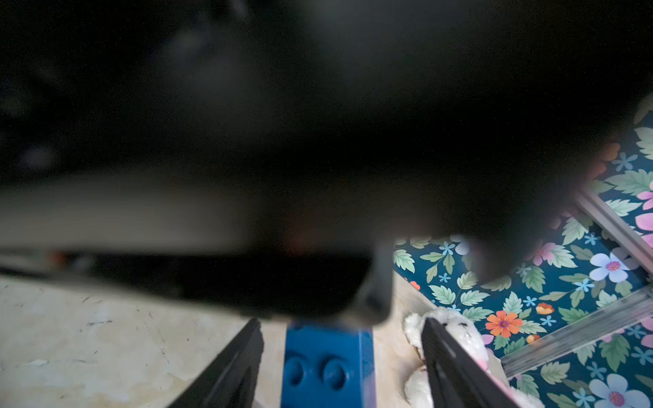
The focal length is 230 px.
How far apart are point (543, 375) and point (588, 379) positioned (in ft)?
0.255

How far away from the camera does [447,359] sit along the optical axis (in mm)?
72

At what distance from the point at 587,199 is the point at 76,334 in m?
0.761

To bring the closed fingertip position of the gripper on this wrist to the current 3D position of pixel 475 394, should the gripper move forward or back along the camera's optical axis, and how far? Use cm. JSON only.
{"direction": "back", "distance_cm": 3.5}

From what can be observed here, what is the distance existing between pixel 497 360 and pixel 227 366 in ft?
2.519

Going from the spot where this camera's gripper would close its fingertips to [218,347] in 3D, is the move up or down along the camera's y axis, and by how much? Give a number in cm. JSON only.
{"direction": "down", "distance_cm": 10.0}

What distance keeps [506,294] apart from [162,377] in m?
0.672

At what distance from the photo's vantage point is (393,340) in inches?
16.70

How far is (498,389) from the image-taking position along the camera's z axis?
0.200 ft

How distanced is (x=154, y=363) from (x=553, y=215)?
0.300 metres

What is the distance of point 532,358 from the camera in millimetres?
563

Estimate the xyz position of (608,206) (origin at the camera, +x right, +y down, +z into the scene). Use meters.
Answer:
(0.520, 0.014, 0.437)

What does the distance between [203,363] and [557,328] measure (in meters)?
0.733

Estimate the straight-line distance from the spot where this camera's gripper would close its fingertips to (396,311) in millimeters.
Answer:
448

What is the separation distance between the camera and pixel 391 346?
1.347 ft

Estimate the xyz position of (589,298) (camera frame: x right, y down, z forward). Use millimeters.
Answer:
(560, 208, 506)

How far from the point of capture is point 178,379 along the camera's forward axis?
0.698ft

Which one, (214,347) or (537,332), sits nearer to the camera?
(214,347)

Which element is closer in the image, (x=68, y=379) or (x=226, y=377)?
(x=226, y=377)

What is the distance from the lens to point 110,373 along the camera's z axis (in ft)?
0.625

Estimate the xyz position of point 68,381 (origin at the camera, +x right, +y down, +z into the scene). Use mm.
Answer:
(-206, 130, 175)

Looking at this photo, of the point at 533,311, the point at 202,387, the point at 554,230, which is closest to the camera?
the point at 202,387

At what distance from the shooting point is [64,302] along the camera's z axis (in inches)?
7.89

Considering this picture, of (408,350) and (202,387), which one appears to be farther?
(408,350)

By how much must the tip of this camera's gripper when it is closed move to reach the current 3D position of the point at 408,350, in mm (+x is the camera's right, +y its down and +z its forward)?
(134, 217, 338)

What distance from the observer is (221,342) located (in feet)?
0.829

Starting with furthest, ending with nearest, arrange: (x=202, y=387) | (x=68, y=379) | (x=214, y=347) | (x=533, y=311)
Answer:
(x=533, y=311), (x=214, y=347), (x=68, y=379), (x=202, y=387)
